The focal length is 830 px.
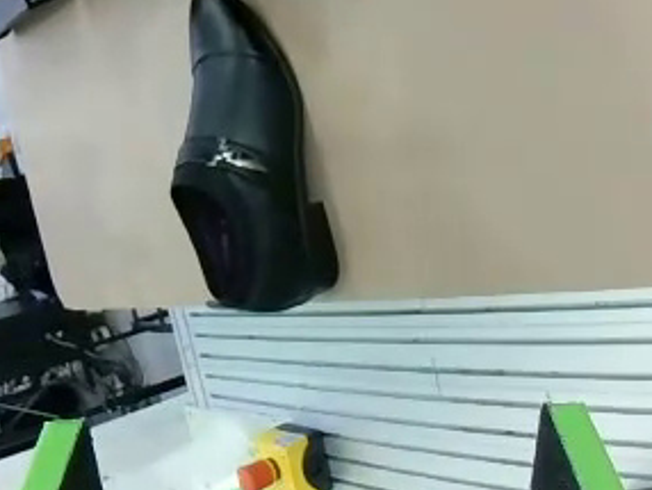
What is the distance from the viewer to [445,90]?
53.5 centimetres

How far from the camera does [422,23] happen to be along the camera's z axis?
53.4cm

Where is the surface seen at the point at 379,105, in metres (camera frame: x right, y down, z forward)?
(0.038, -0.099, 0.585)

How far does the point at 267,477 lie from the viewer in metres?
0.955

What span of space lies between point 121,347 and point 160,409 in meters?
2.000

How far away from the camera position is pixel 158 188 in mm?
855

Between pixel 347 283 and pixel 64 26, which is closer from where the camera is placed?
pixel 347 283

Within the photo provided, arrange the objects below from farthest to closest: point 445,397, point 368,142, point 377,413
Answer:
1. point 377,413
2. point 445,397
3. point 368,142

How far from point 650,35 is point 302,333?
0.626 metres

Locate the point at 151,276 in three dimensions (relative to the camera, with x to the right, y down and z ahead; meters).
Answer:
(-0.196, 0.037, 0.922)

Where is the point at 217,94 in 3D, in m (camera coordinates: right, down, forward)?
(-0.085, -0.117, 0.639)

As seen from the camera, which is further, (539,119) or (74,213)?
(74,213)

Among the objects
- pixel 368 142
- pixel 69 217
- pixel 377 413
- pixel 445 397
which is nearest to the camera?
pixel 368 142

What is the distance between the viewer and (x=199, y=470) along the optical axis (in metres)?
1.043

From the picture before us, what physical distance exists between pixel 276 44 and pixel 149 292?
387mm

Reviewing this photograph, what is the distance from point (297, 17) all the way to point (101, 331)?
2907 mm

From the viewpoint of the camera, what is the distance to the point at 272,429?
1.069 metres

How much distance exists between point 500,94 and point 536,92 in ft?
0.091

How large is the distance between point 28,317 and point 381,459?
2674mm

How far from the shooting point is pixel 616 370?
2.118 ft

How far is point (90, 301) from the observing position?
1.075 metres

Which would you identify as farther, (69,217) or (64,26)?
(69,217)

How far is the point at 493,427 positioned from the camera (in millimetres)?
768
